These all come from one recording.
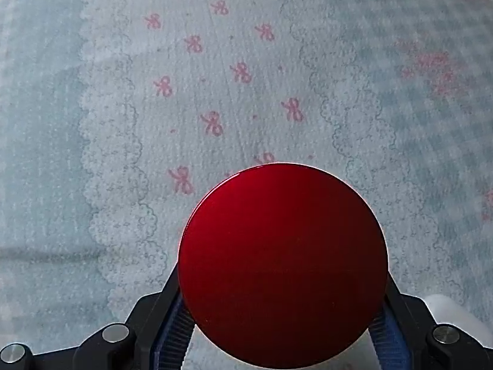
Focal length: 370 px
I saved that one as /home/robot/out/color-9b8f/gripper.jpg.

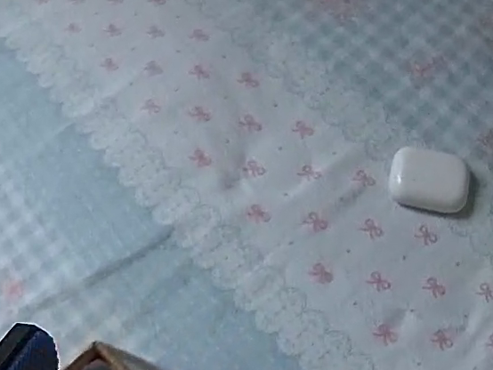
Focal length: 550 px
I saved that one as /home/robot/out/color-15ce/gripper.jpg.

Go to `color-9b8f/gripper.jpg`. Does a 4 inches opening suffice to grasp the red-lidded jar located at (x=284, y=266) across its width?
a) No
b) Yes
b) Yes

